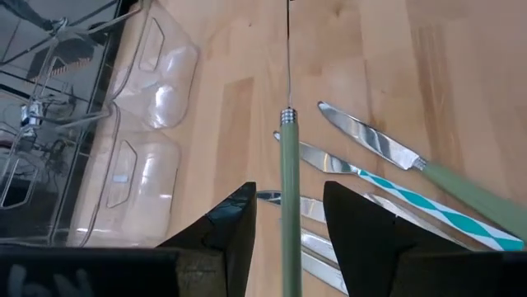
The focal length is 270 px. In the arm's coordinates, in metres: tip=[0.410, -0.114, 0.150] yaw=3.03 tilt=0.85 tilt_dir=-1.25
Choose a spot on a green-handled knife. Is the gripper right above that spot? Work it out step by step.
Green-handled knife: pixel (507, 214)
Going straight down, the gripper lands at: (351, 232)
Offset right in the picture ~ 0.110 m
Offset up in the picture ~ 0.005 m
Picture right, in the arm's axes = (cos(yaw), sin(yaw)) = (cos(3.03), sin(3.03)) = (-0.994, 0.111)
Picture up, in the arm's axes = (-sin(yaw), cos(yaw)) = (-0.111, -0.994)
Move = offset right * picture right + offset up * picture up = 0.110 * (-0.994, 0.111) + 0.005 * (-0.111, -0.994) = (-0.110, 0.007) m
Goal = tip + move = (0.410, -0.114) + (-0.110, 0.007) = (0.300, -0.107) m
Distance to move = sqrt((-0.110)**2 + 0.007**2) = 0.110 m
Lined up (within 0.02 m)? 0.110 >= 0.02, so no
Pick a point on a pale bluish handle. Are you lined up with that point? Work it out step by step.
Pale bluish handle: pixel (492, 238)
Going straight down, the gripper lands at: (351, 232)
Offset right in the picture ~ 0.097 m
Offset up in the picture ~ -0.010 m
Picture right, in the arm's axes = (cos(yaw), sin(yaw)) = (cos(3.03), sin(3.03)) = (-0.994, 0.111)
Picture up, in the arm's axes = (-sin(yaw), cos(yaw)) = (-0.111, -0.994)
Move = offset right * picture right + offset up * picture up = 0.097 * (-0.994, 0.111) + (-0.010) * (-0.111, -0.994) = (-0.095, 0.021) m
Goal = tip + move = (0.410, -0.114) + (-0.095, 0.021) = (0.315, -0.093) m
Distance to move = sqrt((-0.095)**2 + 0.021**2) = 0.097 m
Lined up (within 0.02 m)? 0.097 >= 0.02, so no
